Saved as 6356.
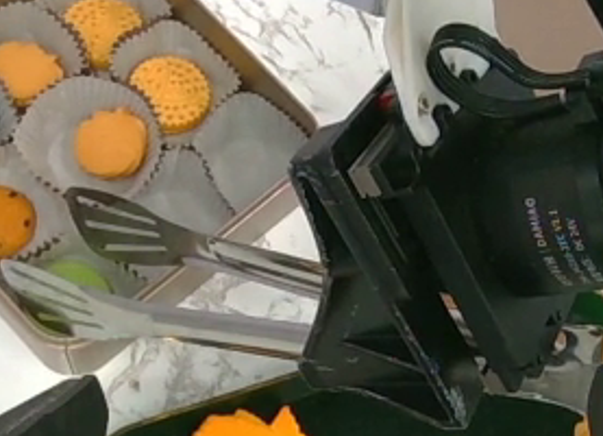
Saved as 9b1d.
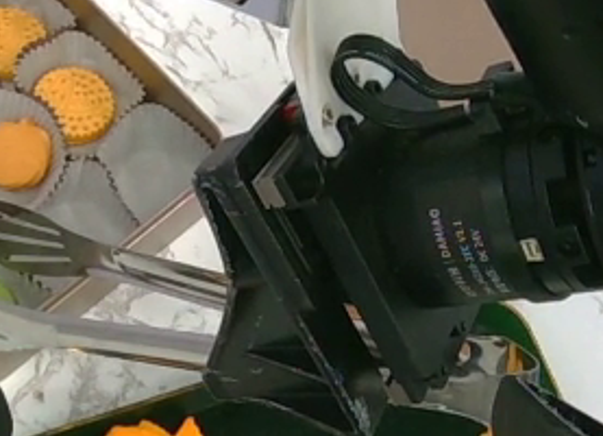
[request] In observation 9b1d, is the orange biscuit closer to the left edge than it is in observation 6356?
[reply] yes
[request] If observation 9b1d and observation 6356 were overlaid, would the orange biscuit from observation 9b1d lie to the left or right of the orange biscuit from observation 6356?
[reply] left
